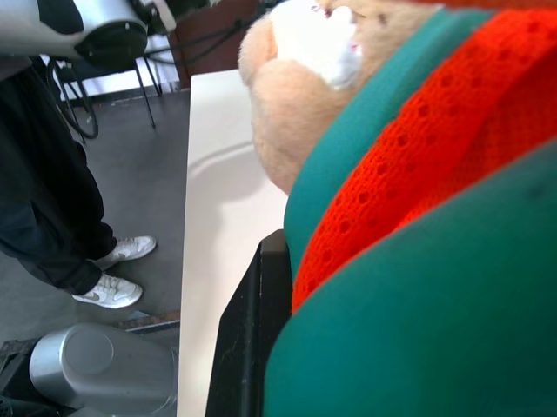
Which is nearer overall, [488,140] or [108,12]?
[488,140]

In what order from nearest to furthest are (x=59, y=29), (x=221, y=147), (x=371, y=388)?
(x=371, y=388) → (x=59, y=29) → (x=221, y=147)

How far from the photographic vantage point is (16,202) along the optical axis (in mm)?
761

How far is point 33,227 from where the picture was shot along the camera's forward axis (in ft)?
2.68

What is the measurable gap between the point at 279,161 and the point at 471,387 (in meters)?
0.06

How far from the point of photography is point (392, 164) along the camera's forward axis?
57 mm

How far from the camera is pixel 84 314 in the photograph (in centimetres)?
111.5

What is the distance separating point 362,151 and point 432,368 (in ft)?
0.12

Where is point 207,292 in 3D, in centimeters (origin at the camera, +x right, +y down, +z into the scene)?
(-5.6, 7.1, 29.1)

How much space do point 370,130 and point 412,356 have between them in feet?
0.12

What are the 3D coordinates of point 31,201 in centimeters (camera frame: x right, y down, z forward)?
(-56.0, -1.5, 78.4)

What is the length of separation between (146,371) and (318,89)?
42.9 centimetres

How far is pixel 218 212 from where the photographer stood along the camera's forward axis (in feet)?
1.17

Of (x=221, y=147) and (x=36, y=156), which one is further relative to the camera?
(x=36, y=156)

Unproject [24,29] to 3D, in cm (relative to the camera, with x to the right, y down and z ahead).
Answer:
(-20.3, -14.6, 27.6)

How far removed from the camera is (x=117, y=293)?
1.12m

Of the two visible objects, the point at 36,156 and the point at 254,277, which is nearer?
the point at 254,277

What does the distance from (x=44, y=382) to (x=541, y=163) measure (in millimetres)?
418

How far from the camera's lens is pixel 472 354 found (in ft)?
0.16

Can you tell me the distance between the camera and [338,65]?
3.15 inches

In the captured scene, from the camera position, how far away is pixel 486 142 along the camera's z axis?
0.06 meters

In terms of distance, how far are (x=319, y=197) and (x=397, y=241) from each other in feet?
0.06

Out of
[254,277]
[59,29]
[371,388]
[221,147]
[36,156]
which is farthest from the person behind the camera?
[36,156]
